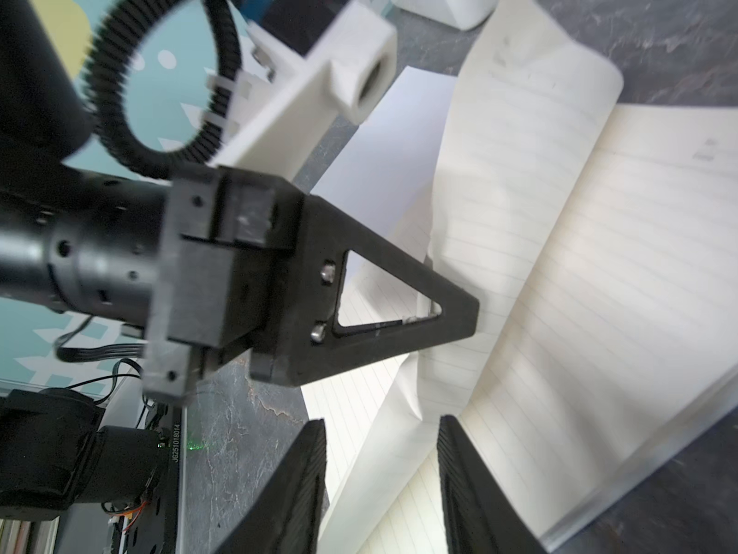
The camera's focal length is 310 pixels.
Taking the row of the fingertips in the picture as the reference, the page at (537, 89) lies above it.
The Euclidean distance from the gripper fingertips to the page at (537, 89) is 15.1 centimeters.
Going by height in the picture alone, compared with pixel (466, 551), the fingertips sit higher.
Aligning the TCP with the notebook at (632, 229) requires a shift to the right.
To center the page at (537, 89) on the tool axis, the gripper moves 7.0 centimeters to the right and 9.3 centimeters up.
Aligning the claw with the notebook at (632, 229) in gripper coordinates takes 11.3 centimeters to the right and 3.9 centimeters up.
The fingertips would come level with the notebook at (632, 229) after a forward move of 7.2 centimeters.
